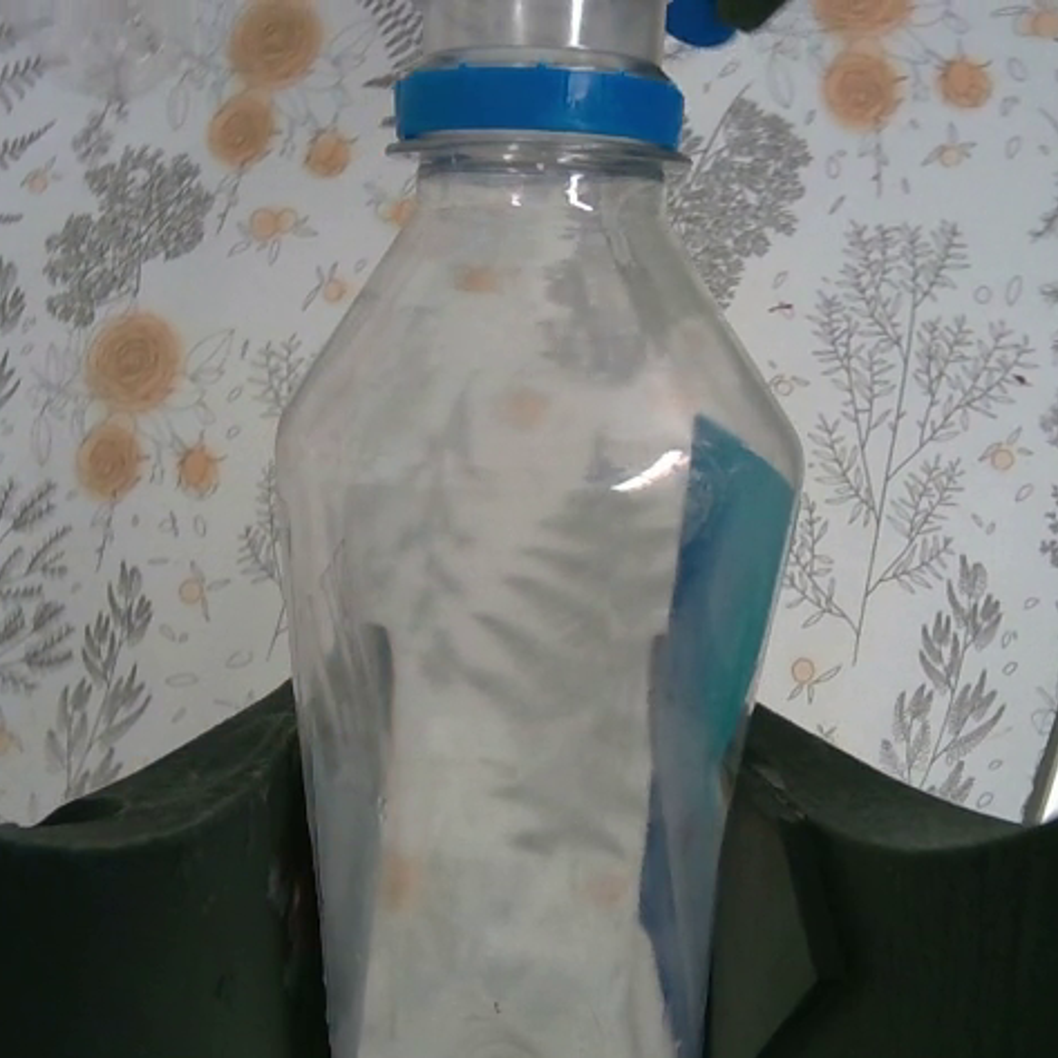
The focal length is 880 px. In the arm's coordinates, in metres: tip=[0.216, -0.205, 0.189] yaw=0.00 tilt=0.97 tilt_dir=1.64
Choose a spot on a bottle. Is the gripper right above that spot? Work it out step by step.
Bottle: at (537, 457)
Spot straight below the gripper: (520, 649)
Gap right in the picture ≈ 0.011 m
Gap up in the picture ≈ 0.018 m
Picture right, in the arm's axes = (cos(yaw), sin(yaw)) = (cos(0.00), sin(0.00)) = (1.000, 0.000)
Picture up, in the arm's axes = (-sin(yaw), cos(yaw)) = (0.000, 1.000)
Move = gap right × picture right + gap up × picture up = 0.011 × (1.000, 0.000) + 0.018 × (0.000, 1.000) = (0.011, 0.018) m
Target = tip + move = (0.216, -0.205) + (0.011, 0.018) = (0.227, -0.187) m
Distance to move = √(0.011² + 0.018²) = 0.021 m
Lined up (within 0.02 m)? 0.021 ≥ 0.02, so no
